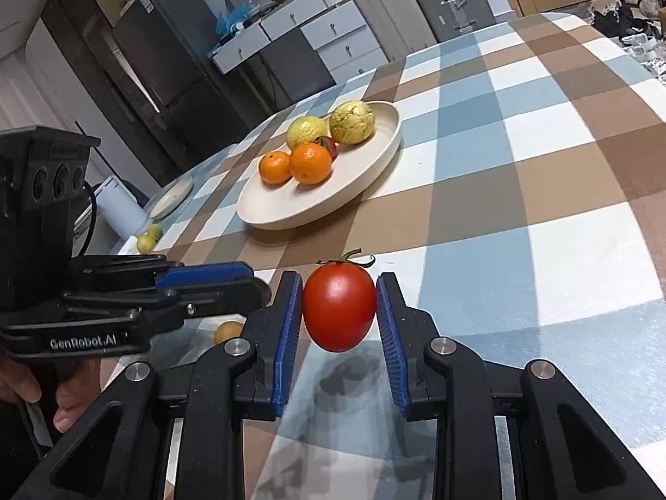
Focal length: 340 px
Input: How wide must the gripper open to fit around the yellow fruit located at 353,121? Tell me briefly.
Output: I'd put it at 4.8 cm.
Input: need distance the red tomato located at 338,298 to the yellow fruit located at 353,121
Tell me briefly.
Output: It comes to 26.0 cm.
